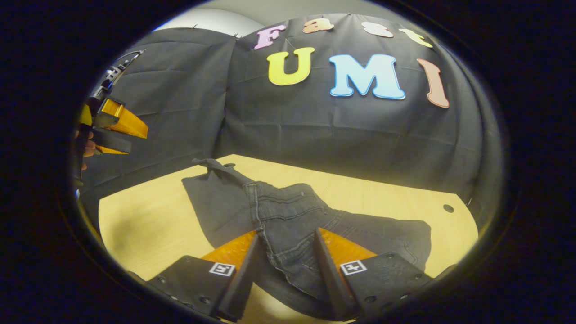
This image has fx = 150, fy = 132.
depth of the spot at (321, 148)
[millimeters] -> 609 mm
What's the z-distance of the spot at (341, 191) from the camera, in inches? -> 15.4 in
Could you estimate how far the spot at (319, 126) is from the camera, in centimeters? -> 59.0 cm
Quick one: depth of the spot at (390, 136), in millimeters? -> 458 mm
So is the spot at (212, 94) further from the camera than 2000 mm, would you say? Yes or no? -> No
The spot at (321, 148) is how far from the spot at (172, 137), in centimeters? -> 100.1 cm
